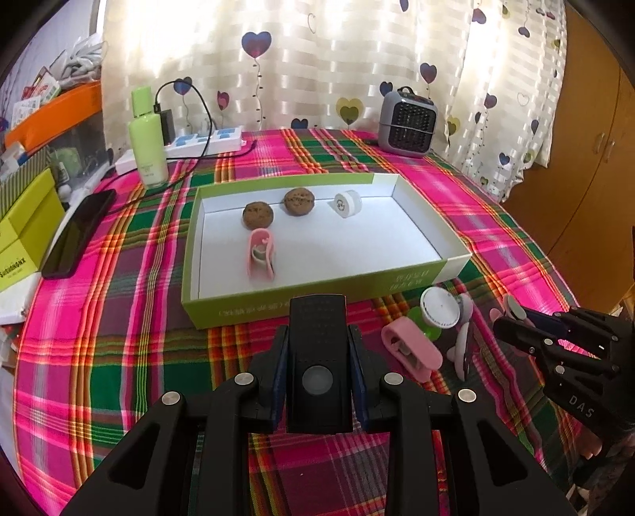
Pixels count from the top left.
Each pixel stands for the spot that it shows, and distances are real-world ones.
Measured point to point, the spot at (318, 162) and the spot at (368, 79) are 330 millimeters apart.
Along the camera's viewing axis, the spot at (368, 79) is 449 millimeters out.
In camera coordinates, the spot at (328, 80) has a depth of 446 millimeters.
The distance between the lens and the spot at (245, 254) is 212 millimeters.
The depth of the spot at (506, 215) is 339 millimeters.
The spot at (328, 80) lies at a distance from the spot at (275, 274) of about 512 millimeters.
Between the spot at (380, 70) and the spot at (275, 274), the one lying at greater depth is the spot at (380, 70).
